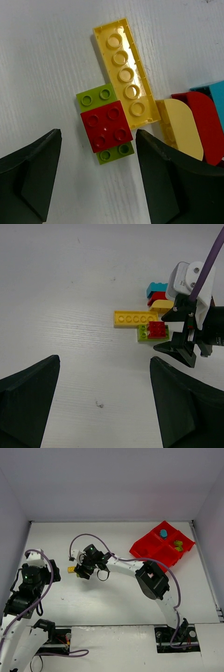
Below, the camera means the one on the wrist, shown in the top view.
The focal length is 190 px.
1. Compute the distance between the fingertips and the legos @ (126, 83).
About 52 mm straight-line.
2. How close are the fingertips to the red square brick @ (105, 126), distance-wise?
Around 14 mm to the red square brick @ (105, 126).
